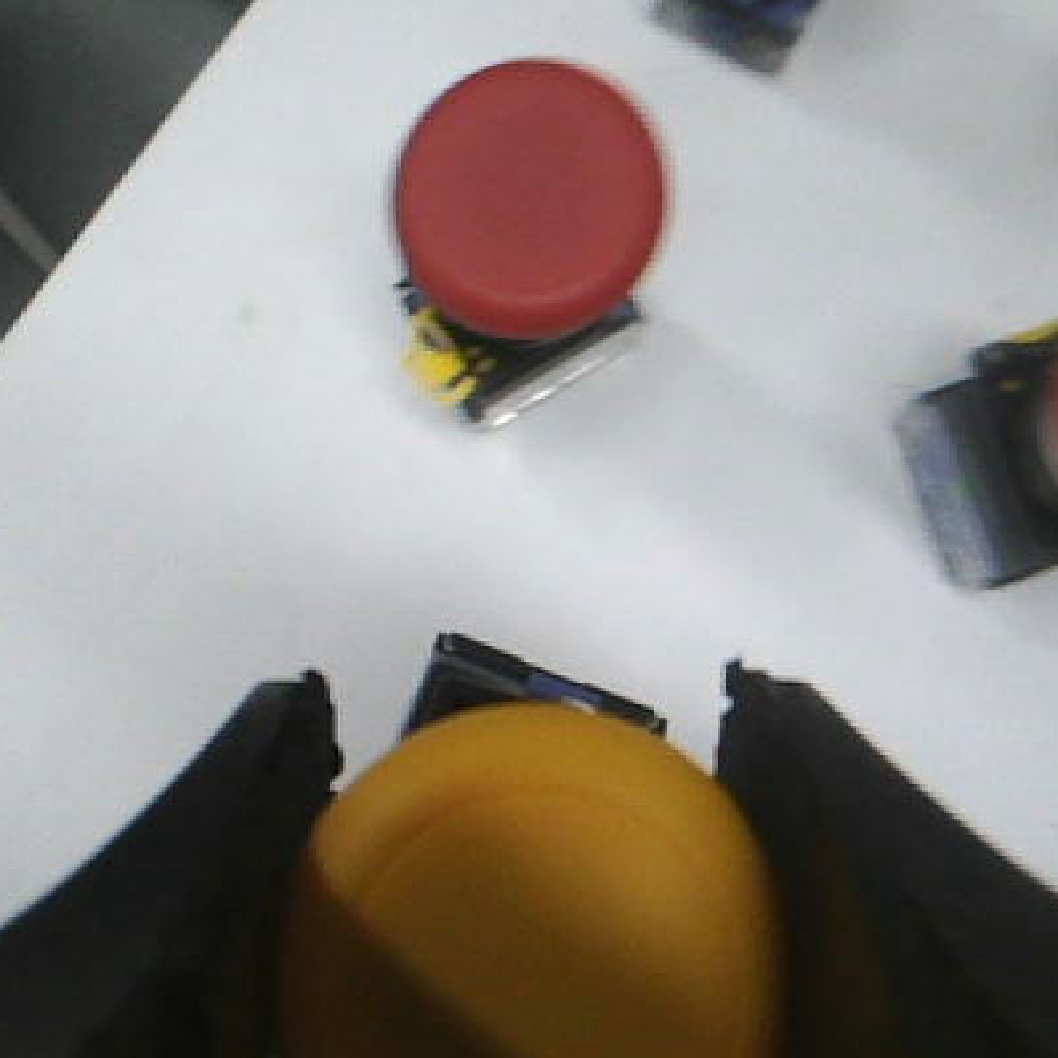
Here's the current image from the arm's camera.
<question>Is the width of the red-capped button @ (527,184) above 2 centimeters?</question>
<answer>Yes</answer>
